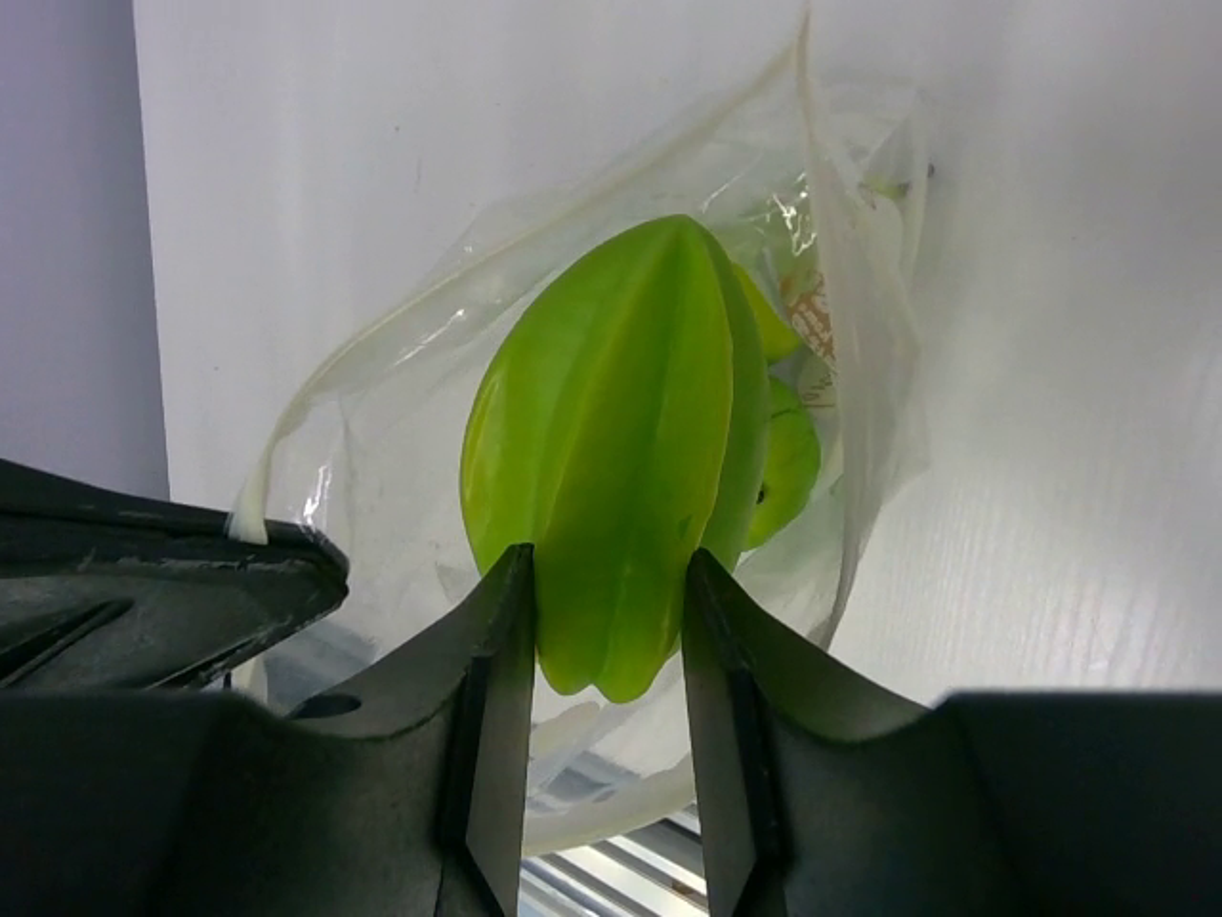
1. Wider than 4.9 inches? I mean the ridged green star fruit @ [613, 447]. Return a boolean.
false
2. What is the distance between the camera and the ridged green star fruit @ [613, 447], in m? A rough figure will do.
The ridged green star fruit @ [613, 447] sits about 0.13 metres away.
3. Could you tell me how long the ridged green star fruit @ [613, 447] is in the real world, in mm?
That's around 90 millimetres.
